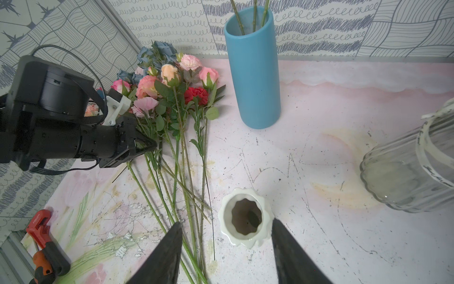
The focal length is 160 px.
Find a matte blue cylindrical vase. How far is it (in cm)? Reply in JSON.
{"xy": [251, 49], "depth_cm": 22.7}
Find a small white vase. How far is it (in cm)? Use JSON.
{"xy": [229, 218], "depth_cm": 16.9}
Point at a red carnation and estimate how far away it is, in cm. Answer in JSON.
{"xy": [199, 92], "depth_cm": 42.0}
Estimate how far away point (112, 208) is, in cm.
41.6
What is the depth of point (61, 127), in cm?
22.1
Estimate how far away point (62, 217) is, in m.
0.451
